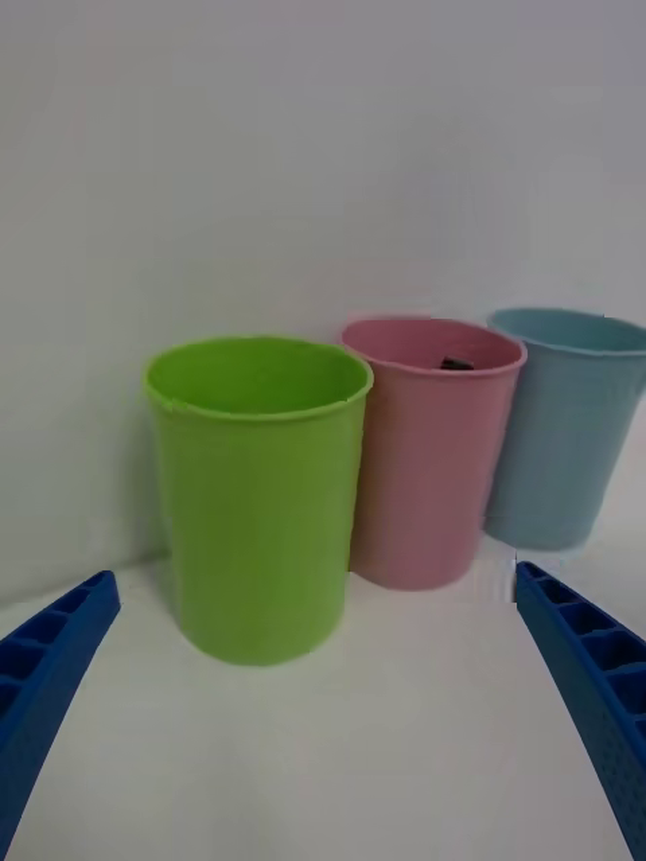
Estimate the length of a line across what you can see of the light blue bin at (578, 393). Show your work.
Real span: about 26.7 cm
Opposite edges: (564, 548), (567, 311)
Span in pixels = sqrt((567 - 564)^2 + (548 - 311)^2) = 237 px
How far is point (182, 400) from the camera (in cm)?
43.0
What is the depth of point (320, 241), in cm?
47.5
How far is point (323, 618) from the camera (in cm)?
43.0
